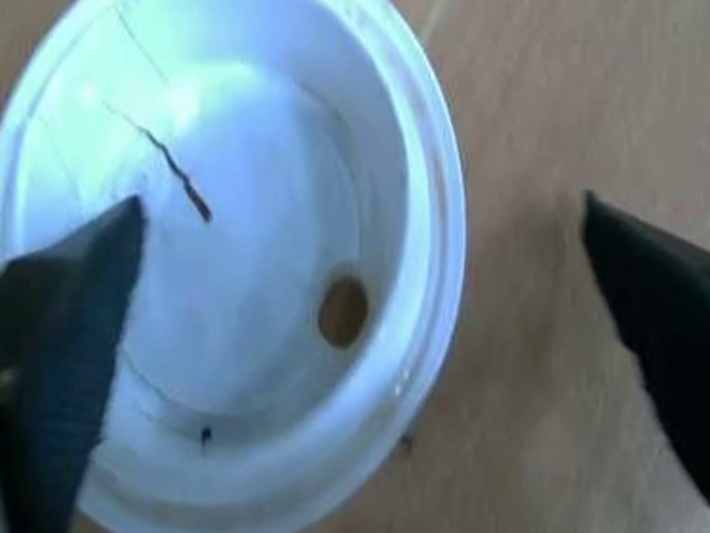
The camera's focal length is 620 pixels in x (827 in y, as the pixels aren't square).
Q: Nearer to camera: the spot at pixel column 632, row 294, or the spot at pixel column 54, row 265?
A: The spot at pixel column 54, row 265
Q: Is the spot at pixel column 18, row 486 more than 4.5 inches from where the picture was taken? Return a boolean.
A: False
Q: Distance, the spot at pixel column 547, row 259 to the spot at pixel column 94, row 375?
A: About 3.7 inches
